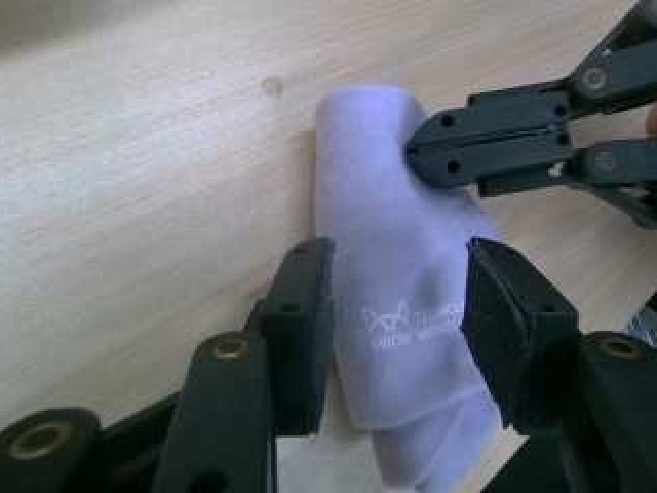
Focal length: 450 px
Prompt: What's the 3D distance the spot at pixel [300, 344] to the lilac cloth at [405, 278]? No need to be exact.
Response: 0.04 metres

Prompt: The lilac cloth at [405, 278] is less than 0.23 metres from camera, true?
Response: Yep

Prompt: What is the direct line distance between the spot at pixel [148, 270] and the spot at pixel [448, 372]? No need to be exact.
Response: 0.08 metres

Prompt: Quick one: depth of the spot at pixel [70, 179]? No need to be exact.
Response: 0.10 metres

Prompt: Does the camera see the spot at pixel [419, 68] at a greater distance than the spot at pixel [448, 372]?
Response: Yep

